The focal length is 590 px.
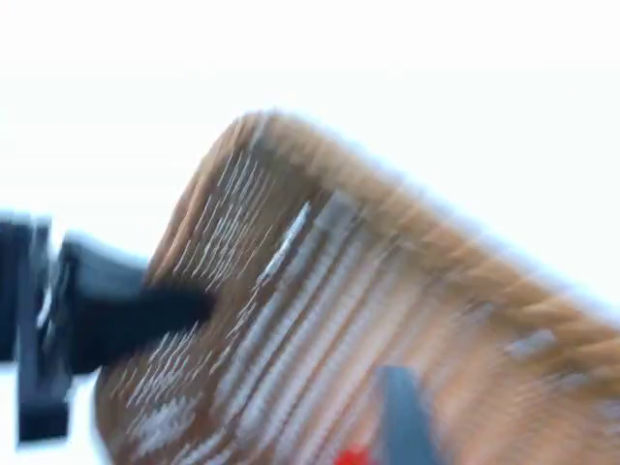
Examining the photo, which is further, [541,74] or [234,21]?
[234,21]

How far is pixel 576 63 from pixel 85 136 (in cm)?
36.8

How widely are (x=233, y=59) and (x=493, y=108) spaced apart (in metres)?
0.20

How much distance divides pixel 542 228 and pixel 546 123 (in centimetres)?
6.8

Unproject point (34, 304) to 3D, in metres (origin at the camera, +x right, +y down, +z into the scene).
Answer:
(-0.107, 0.022, 0.232)

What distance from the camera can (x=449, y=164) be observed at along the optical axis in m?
0.40

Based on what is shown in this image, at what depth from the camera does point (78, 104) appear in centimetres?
48.8

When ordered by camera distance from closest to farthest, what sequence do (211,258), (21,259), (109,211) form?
(21,259) < (211,258) < (109,211)

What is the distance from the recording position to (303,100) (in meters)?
0.44

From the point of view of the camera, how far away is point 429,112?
1.339 feet

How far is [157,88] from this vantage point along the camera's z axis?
0.47 metres

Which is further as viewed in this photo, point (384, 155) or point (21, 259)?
point (384, 155)

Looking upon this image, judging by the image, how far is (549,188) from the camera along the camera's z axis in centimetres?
38.1

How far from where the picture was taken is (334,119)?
16.84 inches

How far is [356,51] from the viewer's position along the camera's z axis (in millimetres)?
425

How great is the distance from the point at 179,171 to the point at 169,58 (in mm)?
94

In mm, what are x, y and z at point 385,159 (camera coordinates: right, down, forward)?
(53, -63, 413)

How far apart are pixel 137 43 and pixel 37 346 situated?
0.33 metres

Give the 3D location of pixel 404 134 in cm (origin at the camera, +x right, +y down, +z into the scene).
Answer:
(6.7, -8.1, 41.3)

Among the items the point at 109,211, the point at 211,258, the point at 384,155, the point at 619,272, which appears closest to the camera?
the point at 211,258

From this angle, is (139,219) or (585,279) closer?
(585,279)

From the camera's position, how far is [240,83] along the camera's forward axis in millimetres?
453

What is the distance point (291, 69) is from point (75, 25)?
7.93 inches
